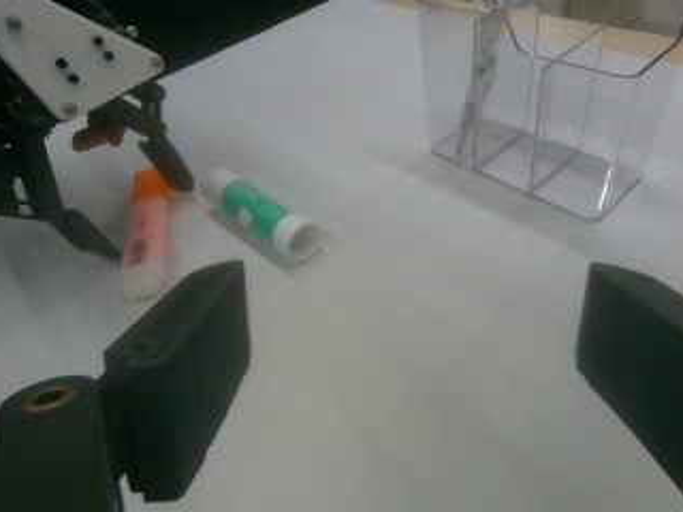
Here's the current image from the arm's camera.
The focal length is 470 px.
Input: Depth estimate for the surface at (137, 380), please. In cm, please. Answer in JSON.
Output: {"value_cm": 6.4}
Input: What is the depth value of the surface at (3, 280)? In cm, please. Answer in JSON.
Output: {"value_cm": 31.3}
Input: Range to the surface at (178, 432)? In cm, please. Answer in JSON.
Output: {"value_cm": 6.8}
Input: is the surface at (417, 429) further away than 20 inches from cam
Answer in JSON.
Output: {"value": false}
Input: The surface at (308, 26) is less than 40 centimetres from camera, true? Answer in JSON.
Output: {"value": false}
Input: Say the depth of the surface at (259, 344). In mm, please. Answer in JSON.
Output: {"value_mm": 238}
